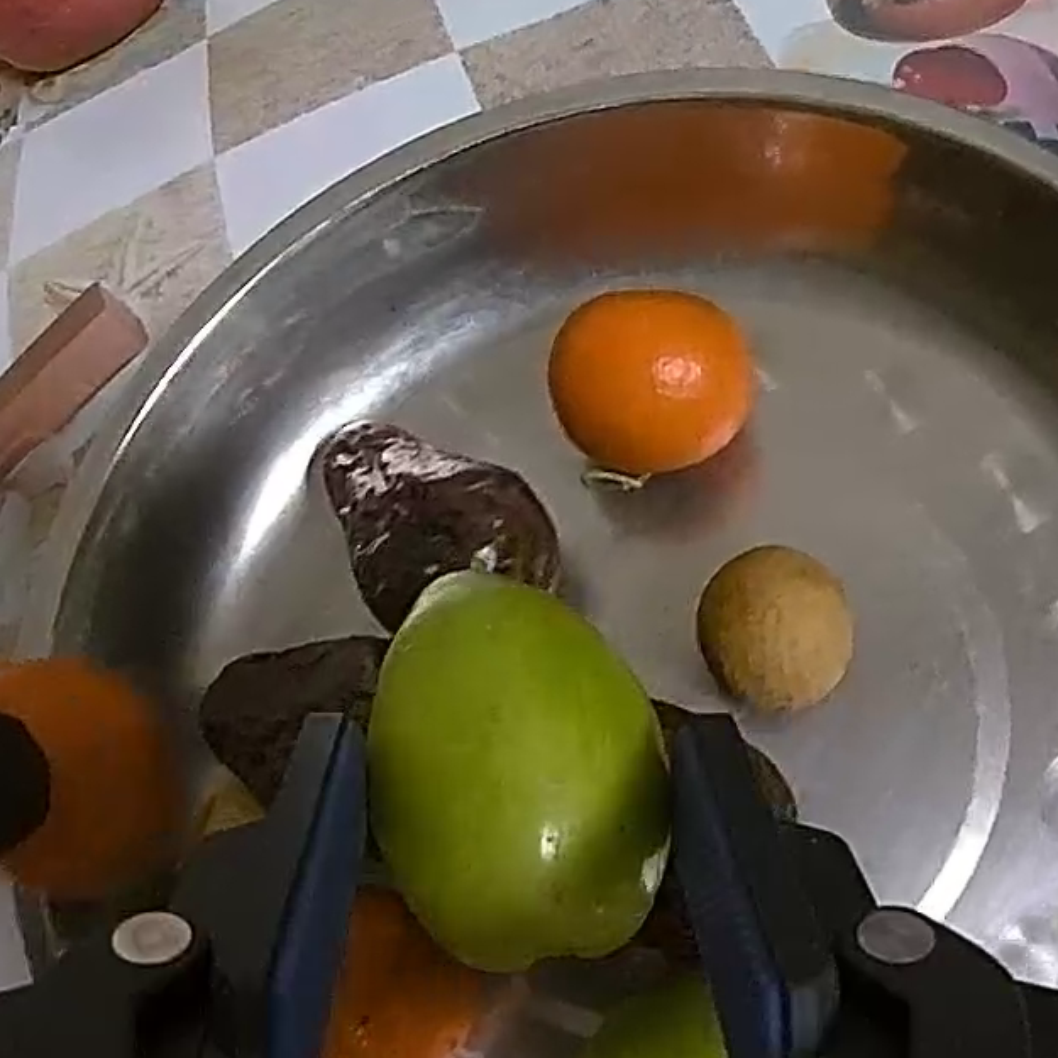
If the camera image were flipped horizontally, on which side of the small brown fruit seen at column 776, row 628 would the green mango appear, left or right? Right
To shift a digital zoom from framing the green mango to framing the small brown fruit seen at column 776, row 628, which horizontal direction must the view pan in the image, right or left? Right
